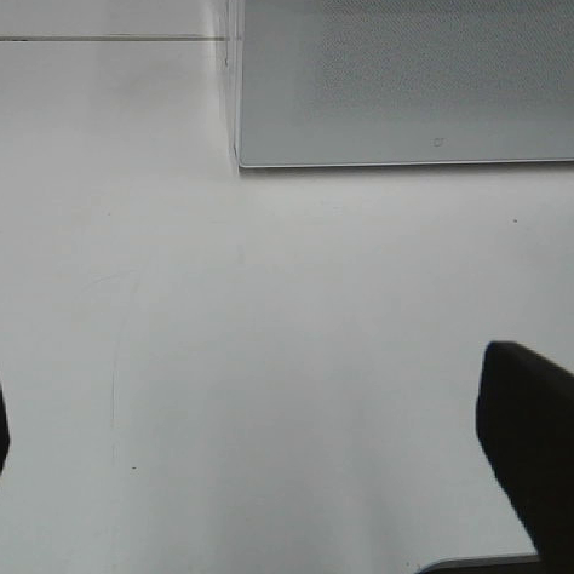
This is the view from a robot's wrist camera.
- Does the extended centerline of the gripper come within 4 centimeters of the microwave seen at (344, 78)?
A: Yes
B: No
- B
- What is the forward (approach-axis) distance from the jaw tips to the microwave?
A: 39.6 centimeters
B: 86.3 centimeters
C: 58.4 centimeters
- A
